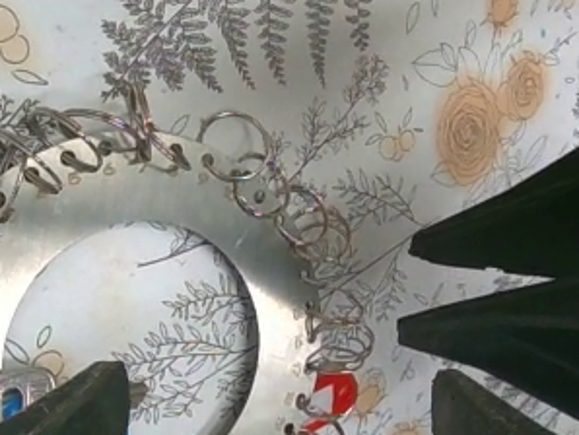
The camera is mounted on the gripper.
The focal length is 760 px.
[request] In terms of distance from the camera, by what margin does pixel (494, 86) exceed pixel (94, 354)?
A: 10.3 cm B: 6.0 cm
[reply] A
[request] Which has the lower depth value, pixel (544, 138) or pixel (0, 234)?
A: pixel (0, 234) B: pixel (544, 138)
[reply] A
[request] Pixel (171, 311) is how far from the camera?
A: 24.5 cm B: 13.3 cm
[reply] A
[request] the camera and pixel (523, 290) less than 11 cm apart?
A: No B: Yes
[reply] A
